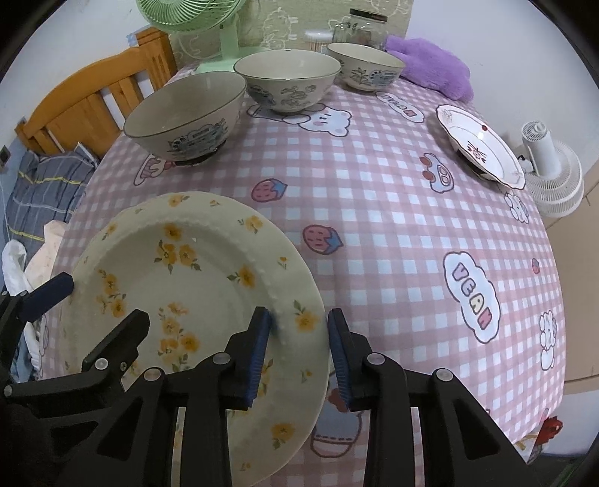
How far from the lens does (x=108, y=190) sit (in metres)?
0.203

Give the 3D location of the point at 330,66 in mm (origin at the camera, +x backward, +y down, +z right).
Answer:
(-210, -233, 41)

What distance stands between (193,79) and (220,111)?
10.9 centimetres

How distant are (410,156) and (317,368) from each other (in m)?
0.251

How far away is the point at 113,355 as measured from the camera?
7.4 centimetres

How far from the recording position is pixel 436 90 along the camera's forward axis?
1.120 feet

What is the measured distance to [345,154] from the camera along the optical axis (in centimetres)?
22.5

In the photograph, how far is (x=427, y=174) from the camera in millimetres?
223

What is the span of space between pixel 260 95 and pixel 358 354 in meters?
0.255

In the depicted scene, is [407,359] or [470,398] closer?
[470,398]

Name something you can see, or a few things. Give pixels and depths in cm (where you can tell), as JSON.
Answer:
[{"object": "small white plate", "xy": [479, 146], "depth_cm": 25.9}, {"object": "white fan", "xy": [554, 180]}, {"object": "top plate", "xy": [195, 285], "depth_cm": 14.8}, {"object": "purple cloth", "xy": [431, 64]}]

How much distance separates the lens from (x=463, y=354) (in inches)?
5.79

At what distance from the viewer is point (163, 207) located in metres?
0.142

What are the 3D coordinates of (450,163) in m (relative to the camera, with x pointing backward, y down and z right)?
(-0.236, -0.122, 0.200)

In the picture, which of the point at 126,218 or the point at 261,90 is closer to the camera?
the point at 126,218

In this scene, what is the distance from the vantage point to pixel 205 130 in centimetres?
15.8

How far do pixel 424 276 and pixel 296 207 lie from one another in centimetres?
12.5
